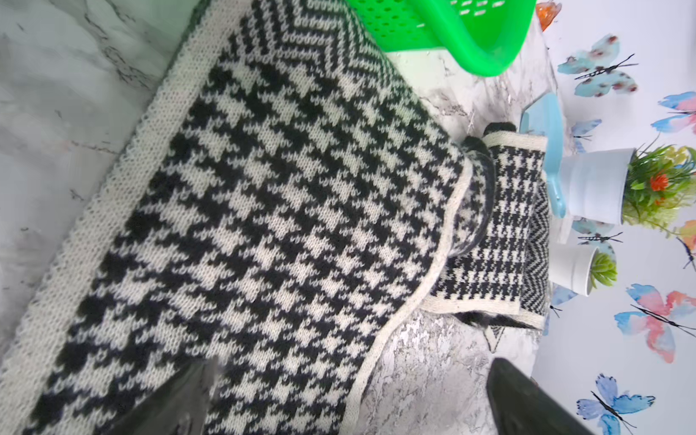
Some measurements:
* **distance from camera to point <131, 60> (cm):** 13.8
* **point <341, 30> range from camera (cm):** 17.0
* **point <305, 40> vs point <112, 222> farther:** point <305, 40>
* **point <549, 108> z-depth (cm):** 49.5
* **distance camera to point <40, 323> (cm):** 12.3
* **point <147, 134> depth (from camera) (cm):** 13.7
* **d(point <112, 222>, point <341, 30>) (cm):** 15.9
